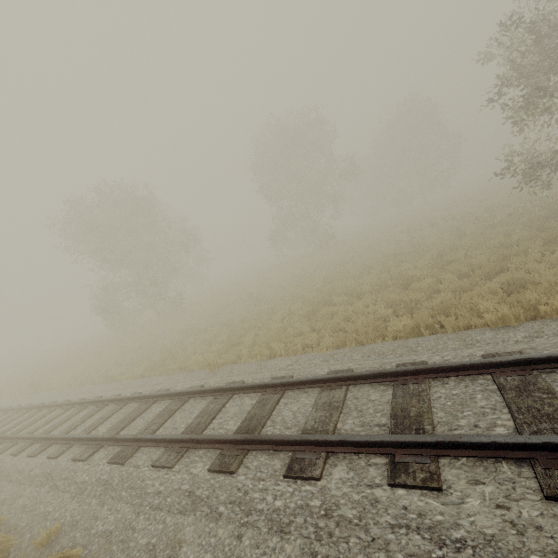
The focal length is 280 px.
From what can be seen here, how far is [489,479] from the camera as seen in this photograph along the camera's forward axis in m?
2.91

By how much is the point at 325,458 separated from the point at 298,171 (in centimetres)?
2939

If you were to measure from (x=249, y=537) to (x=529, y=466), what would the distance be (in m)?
3.19

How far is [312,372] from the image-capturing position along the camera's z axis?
633 centimetres

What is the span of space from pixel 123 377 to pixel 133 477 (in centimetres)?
826

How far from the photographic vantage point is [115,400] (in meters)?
8.76

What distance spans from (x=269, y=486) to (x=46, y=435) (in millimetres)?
7469

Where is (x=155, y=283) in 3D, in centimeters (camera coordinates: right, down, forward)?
(-932, 36, 2163)

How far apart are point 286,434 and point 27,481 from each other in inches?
253

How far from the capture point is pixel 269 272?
97.4 feet

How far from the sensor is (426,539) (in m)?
2.68

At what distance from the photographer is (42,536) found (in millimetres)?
4416

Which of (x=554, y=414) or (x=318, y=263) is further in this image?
(x=318, y=263)

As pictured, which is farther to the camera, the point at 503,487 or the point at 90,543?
the point at 90,543

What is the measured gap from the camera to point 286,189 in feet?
94.6

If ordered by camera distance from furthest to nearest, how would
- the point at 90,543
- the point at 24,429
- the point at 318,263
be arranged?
the point at 318,263, the point at 24,429, the point at 90,543

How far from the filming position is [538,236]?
1061 centimetres

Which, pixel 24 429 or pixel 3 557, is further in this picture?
pixel 24 429

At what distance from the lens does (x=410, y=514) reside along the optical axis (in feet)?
9.46

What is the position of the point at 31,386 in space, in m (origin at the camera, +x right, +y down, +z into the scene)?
(-12.96, 5.61, 14.99)

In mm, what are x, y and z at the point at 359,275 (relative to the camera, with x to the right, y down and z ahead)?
(4200, -166, 14800)

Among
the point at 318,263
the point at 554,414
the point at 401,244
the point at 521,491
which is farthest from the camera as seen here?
the point at 318,263

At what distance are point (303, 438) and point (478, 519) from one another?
211 centimetres
